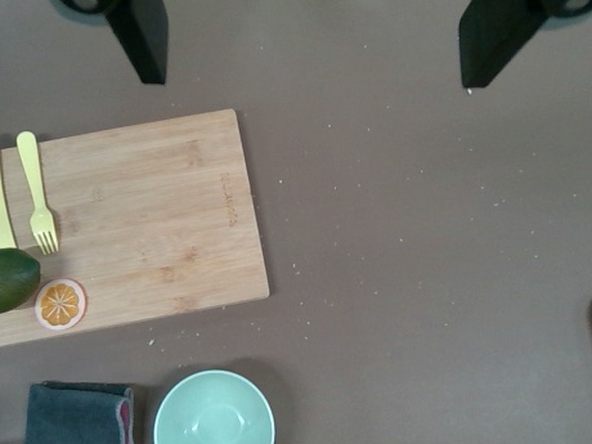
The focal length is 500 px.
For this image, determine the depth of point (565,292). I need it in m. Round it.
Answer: 0.59
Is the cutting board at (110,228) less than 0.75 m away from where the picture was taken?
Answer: Yes
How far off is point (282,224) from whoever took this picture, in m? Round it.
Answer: 0.60
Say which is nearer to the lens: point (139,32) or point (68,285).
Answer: point (139,32)
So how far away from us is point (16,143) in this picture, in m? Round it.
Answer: 0.61
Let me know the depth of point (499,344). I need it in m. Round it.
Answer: 0.57
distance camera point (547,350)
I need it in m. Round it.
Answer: 0.57
